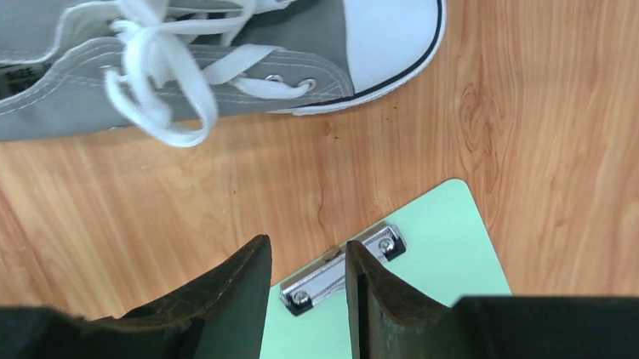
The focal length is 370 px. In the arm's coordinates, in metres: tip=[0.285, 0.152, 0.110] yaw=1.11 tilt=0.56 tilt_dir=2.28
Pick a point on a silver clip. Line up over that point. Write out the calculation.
Silver clip: at (316, 282)
Where the gripper would land: (278, 178)
Error right in the image: about 0.022 m
Error up in the image: about -0.077 m
Image right, in the arm's axes = (cos(yaw), sin(yaw)) = (cos(1.11), sin(1.11)) = (0.445, 0.896)
Image up, in the arm's axes = (-sin(yaw), cos(yaw)) = (-0.896, 0.445)
Move = error right * image right + error up * image up = 0.022 * (0.445, 0.896) + (-0.077) * (-0.896, 0.445) = (0.079, -0.015) m
Target = tip + move = (0.285, 0.152) + (0.079, -0.015) = (0.364, 0.137) m
Distance to move = sqrt(0.079^2 + (-0.015)^2) = 0.080 m
Lined up before the move (within 0.02 m)? 0.080 >= 0.02, so no
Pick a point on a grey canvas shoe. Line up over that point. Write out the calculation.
Grey canvas shoe: at (80, 65)
Where the gripper would land: (278, 178)
Error right in the image: about -0.079 m
Error up in the image: about 0.070 m
Image right, in the arm's axes = (cos(yaw), sin(yaw)) = (cos(1.11), sin(1.11)) = (0.445, 0.896)
Image up, in the arm's axes = (-sin(yaw), cos(yaw)) = (-0.896, 0.445)
Move = error right * image right + error up * image up = -0.079 * (0.445, 0.896) + 0.070 * (-0.896, 0.445) = (-0.098, -0.040) m
Target = tip + move = (0.285, 0.152) + (-0.098, -0.040) = (0.187, 0.112) m
Distance to move = sqrt((-0.098)^2 + (-0.040)^2) = 0.106 m
Lined up before the move (within 0.02 m)? 0.106 >= 0.02, so no
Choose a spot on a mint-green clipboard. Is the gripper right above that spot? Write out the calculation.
Mint-green clipboard: at (448, 265)
Where the gripper would land: (278, 178)
Error right in the image: about 0.128 m
Error up in the image: about -0.080 m
Image right, in the arm's axes = (cos(yaw), sin(yaw)) = (cos(1.11), sin(1.11)) = (0.445, 0.896)
Image up, in the arm's axes = (-sin(yaw), cos(yaw)) = (-0.896, 0.445)
Move = error right * image right + error up * image up = 0.128 * (0.445, 0.896) + (-0.080) * (-0.896, 0.445) = (0.129, 0.079) m
Target = tip + move = (0.285, 0.152) + (0.129, 0.079) = (0.414, 0.231) m
Distance to move = sqrt(0.129^2 + 0.079^2) = 0.151 m
Lined up (within 0.02 m)? 0.151 >= 0.02, so no
